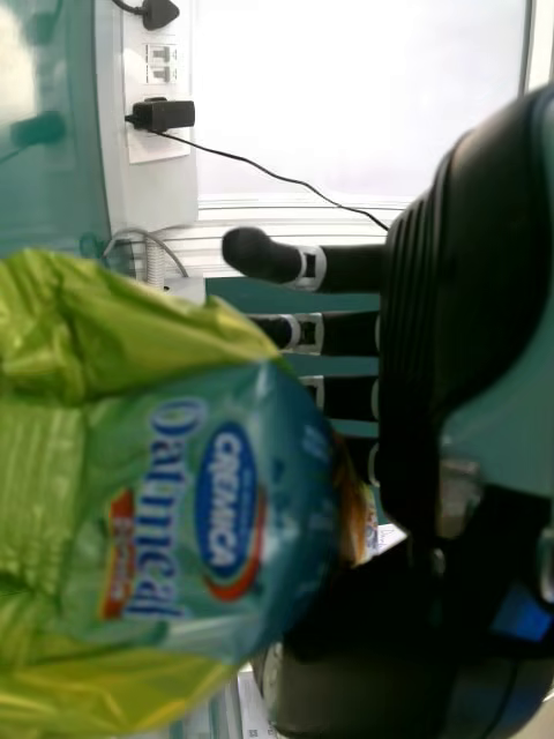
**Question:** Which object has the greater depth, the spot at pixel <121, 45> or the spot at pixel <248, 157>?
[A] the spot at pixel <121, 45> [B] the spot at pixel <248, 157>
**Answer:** B

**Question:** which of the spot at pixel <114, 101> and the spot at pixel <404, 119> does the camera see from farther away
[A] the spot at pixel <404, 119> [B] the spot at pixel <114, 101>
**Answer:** A

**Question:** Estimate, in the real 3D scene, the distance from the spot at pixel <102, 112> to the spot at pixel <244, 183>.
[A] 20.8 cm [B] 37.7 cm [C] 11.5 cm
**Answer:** A

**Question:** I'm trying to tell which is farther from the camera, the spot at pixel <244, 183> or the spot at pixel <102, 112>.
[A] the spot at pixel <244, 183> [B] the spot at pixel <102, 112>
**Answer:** A

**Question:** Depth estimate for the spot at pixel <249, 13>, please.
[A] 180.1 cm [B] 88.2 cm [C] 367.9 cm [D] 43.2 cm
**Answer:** D

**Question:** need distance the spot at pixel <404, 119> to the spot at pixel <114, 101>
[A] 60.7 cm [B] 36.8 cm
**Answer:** B

